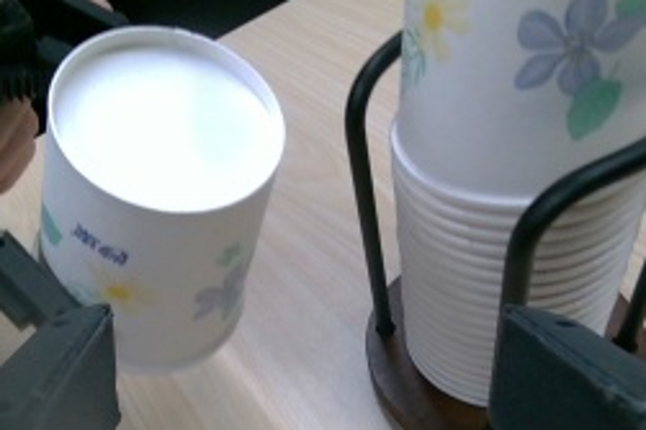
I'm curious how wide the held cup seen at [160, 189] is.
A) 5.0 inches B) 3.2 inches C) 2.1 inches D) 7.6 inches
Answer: C
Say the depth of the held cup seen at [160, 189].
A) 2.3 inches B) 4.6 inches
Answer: B
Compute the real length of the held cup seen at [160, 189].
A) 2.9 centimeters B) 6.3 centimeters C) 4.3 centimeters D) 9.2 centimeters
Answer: D
